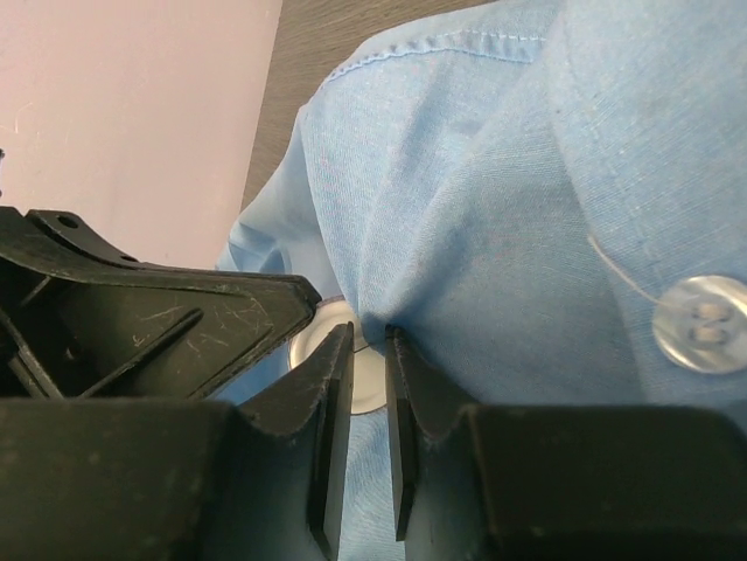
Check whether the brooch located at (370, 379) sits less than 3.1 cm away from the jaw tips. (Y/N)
Y
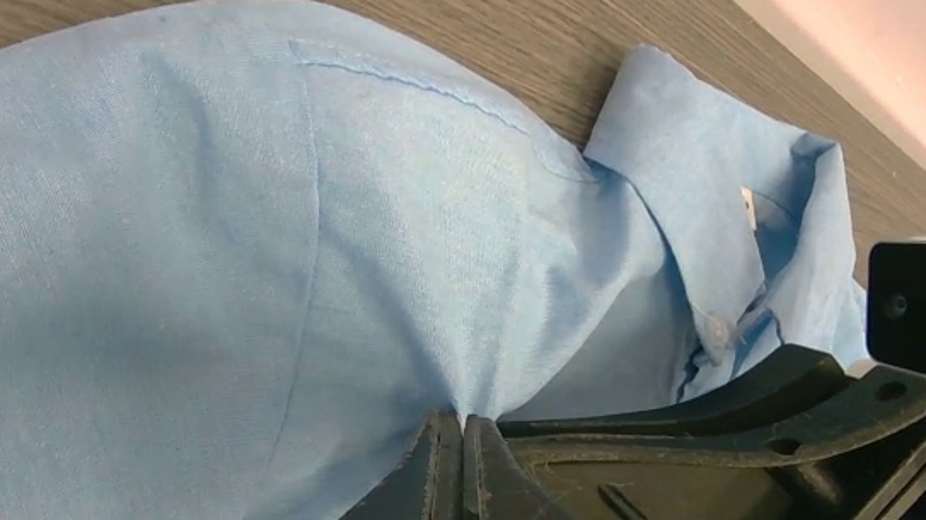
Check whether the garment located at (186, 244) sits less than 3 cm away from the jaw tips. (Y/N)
N
